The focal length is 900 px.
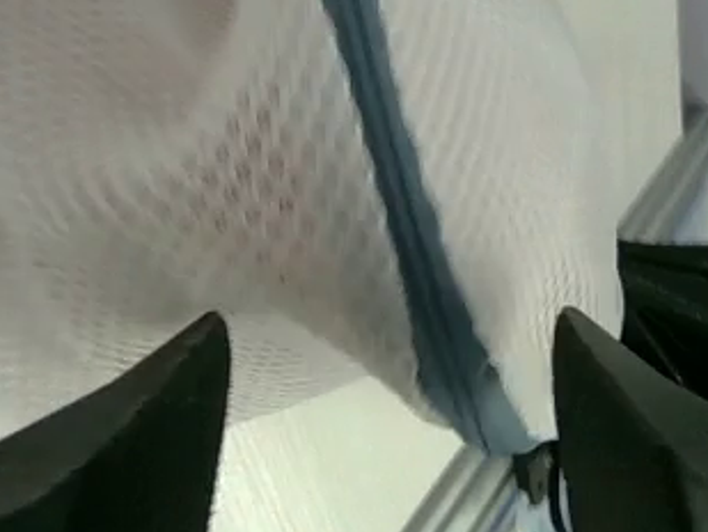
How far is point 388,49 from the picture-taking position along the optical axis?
5.54 inches

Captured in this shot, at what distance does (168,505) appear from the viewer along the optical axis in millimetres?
111

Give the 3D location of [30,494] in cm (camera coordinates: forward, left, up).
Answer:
(7.9, 2.8, -1.9)

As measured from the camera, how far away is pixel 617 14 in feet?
1.86

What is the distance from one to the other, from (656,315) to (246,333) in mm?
137

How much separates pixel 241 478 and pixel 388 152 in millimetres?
217

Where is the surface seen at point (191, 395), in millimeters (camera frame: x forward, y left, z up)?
(121, 21, -17)

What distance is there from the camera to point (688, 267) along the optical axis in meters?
0.27

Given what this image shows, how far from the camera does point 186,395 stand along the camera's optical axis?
11.9 cm

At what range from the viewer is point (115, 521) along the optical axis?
0.09 m

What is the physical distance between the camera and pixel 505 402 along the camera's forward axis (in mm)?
165

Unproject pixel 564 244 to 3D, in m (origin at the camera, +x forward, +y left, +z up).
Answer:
(0.176, -0.042, 0.004)

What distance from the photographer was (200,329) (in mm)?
136

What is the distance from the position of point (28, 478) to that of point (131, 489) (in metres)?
0.01

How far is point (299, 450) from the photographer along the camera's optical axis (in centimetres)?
36.0

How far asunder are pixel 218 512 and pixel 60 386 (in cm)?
9.1

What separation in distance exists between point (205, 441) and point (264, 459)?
8.54 inches
